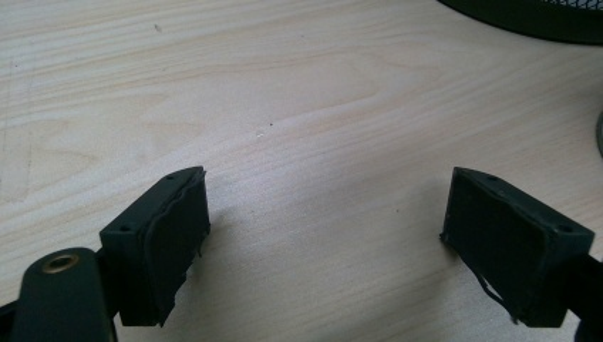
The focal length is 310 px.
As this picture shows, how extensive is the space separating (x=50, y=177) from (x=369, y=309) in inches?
5.22

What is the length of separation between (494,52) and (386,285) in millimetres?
129

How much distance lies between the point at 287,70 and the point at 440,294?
0.112 metres

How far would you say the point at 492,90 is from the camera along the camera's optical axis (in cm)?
14.3

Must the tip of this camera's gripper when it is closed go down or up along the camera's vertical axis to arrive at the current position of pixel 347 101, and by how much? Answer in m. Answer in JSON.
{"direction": "up", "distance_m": 0.037}

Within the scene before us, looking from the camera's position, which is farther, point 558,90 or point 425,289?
point 558,90

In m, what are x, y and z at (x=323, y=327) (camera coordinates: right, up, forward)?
(0.008, -0.052, 0.101)

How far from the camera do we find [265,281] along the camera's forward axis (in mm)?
107

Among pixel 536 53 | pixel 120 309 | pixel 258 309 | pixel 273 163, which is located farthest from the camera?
pixel 536 53

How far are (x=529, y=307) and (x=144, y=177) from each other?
0.128m

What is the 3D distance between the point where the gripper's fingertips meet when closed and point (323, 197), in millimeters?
9

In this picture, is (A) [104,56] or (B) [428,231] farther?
(A) [104,56]

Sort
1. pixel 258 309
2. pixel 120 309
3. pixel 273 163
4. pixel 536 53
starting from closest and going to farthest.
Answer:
pixel 120 309 → pixel 258 309 → pixel 273 163 → pixel 536 53

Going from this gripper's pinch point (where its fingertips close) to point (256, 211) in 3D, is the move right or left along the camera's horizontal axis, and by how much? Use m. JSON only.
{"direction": "left", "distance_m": 0.027}

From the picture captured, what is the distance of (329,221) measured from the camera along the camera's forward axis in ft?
0.381

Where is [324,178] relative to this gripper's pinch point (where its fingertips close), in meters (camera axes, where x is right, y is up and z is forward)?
(-0.001, 0.003, 0.011)

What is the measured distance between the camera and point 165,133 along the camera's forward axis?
12.9 cm

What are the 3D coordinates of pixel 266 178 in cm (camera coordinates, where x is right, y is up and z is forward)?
(-1.3, -0.3, 12.3)

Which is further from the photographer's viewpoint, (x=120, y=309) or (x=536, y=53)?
(x=536, y=53)

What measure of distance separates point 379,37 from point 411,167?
0.072 metres

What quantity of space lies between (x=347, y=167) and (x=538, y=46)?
0.123 metres

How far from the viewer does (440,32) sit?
15.8 cm

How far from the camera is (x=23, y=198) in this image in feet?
0.391

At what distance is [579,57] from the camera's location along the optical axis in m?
0.152

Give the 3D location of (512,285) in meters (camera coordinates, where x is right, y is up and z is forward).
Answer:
(0.050, -0.027, 0.072)

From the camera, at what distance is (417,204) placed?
0.119m

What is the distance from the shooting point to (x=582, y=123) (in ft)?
0.444
